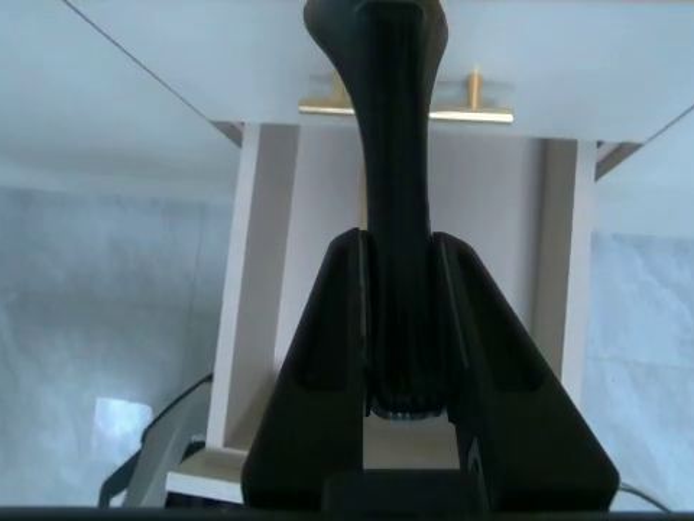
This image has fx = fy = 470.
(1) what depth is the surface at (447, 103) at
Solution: 32.6 centimeters
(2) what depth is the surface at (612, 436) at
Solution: 87.0 centimeters
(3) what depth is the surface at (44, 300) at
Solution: 108.3 centimeters
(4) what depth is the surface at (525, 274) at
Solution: 53.5 centimeters
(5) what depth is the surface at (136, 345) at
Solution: 103.4 centimeters
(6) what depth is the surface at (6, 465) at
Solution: 110.3 centimeters
